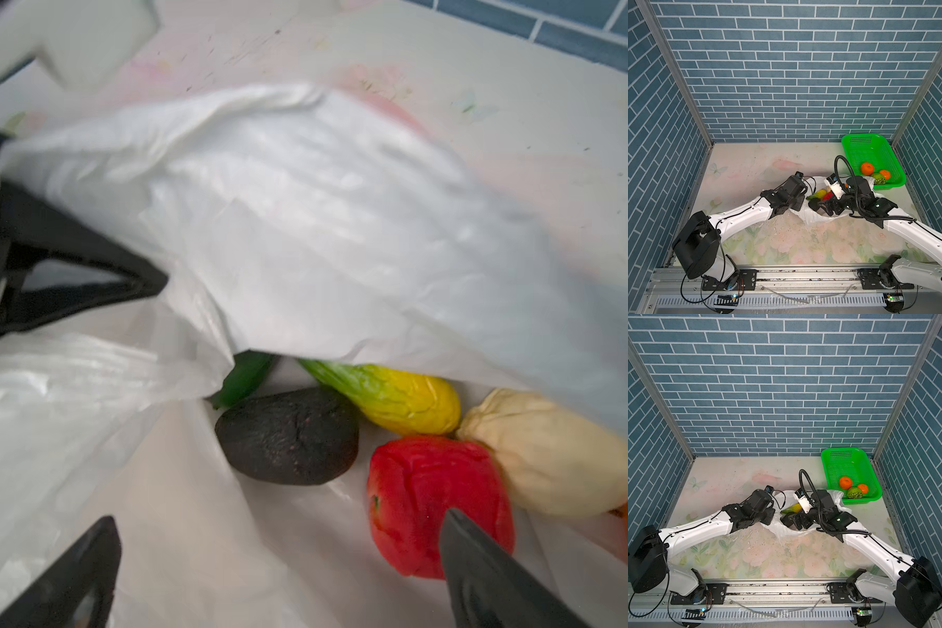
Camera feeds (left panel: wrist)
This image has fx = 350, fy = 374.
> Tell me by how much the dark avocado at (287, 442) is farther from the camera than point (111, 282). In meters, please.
0.065
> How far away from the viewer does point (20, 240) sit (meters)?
0.106
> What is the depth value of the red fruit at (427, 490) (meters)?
0.176
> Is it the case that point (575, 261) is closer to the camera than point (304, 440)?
nope
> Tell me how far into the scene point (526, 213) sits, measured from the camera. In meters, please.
0.331
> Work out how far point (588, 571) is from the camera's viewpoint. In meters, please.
0.218
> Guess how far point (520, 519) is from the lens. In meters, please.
0.228
